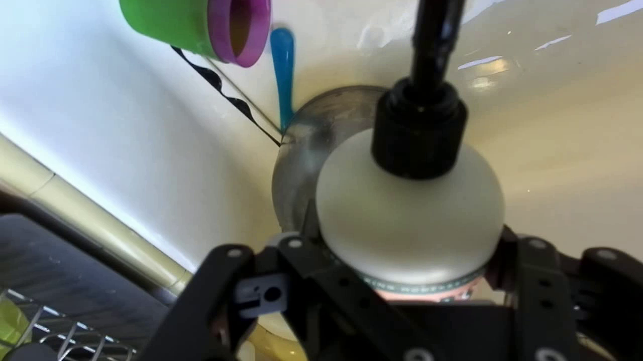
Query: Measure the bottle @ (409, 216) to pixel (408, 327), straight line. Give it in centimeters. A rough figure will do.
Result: 4 centimetres.
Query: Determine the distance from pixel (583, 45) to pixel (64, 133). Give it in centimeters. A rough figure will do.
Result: 43 centimetres.
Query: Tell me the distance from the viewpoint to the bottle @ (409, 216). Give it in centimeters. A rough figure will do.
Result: 11 centimetres.
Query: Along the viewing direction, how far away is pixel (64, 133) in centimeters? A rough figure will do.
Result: 30 centimetres.
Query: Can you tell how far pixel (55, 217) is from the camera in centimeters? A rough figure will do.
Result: 31 centimetres.
